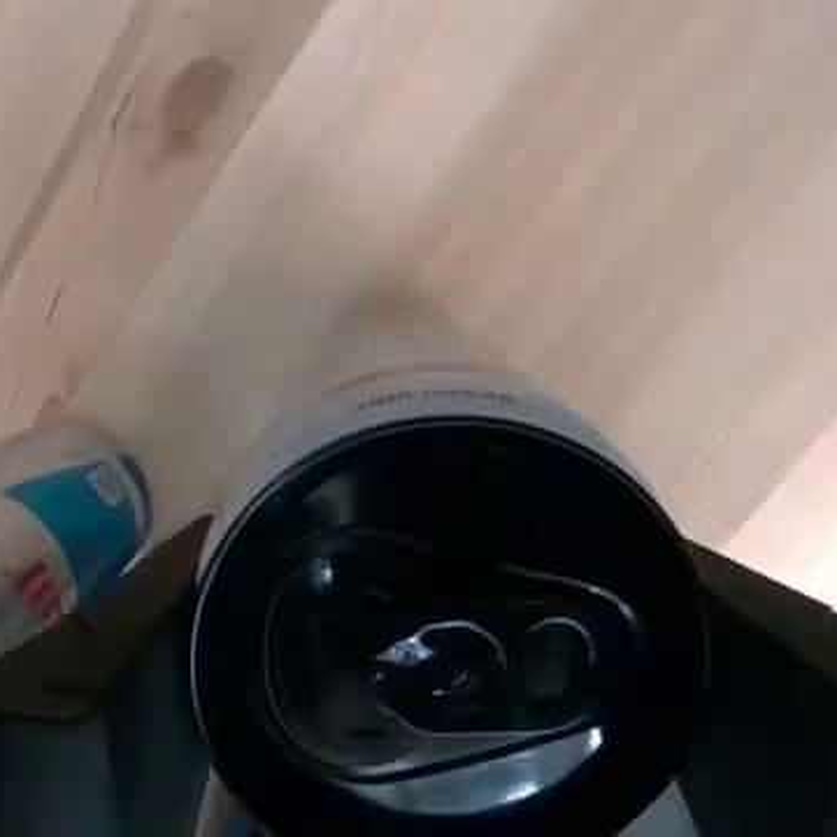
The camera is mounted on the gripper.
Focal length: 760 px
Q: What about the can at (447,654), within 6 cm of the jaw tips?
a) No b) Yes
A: b
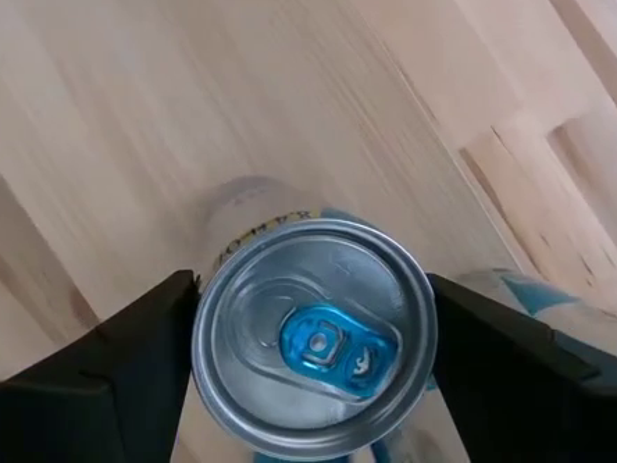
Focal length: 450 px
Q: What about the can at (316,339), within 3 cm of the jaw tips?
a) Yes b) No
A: a
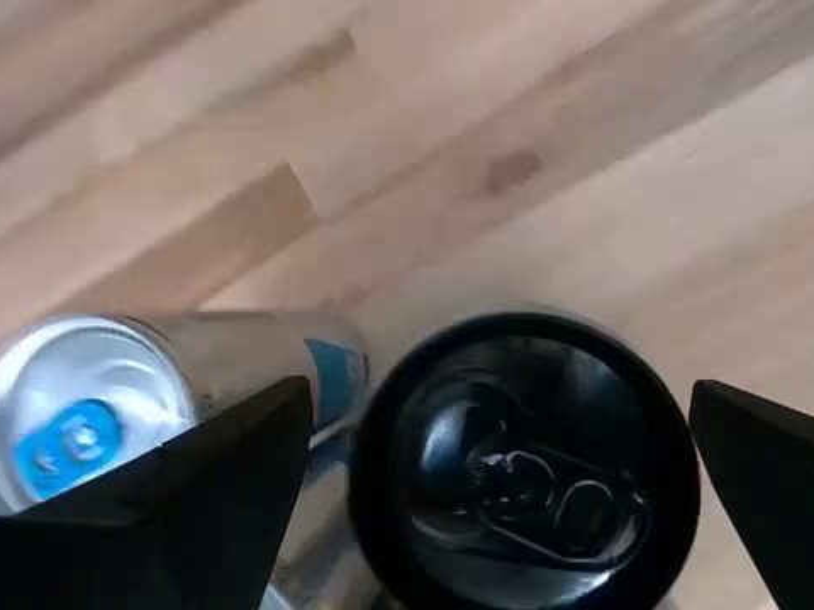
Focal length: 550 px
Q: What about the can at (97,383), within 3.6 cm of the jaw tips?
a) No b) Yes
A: a
